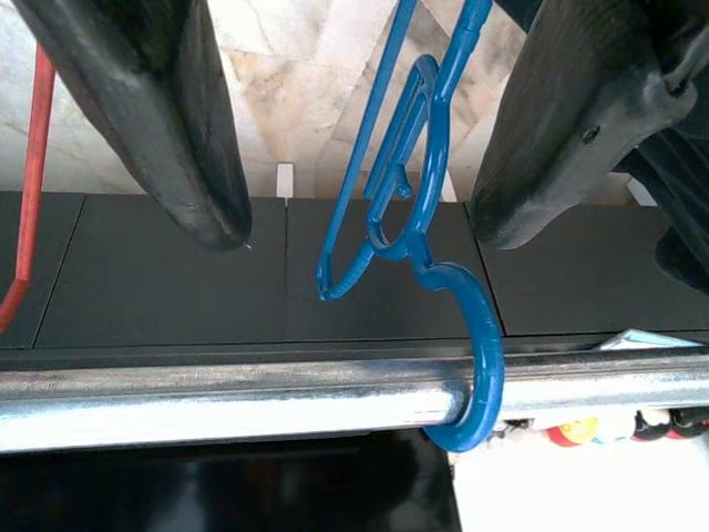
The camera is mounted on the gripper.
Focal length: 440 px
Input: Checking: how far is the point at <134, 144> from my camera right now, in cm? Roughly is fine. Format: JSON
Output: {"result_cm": 6}
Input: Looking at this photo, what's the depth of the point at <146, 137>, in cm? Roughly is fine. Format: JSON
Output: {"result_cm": 6}
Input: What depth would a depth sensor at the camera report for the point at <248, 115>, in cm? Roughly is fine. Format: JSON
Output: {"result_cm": 97}
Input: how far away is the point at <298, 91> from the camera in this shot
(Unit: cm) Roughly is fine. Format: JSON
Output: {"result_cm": 93}
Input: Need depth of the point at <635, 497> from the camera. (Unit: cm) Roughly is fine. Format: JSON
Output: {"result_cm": 102}
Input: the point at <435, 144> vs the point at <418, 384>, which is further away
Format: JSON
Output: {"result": "point at <435, 144>"}
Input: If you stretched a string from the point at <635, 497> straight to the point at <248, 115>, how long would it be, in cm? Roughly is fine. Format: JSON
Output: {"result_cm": 125}
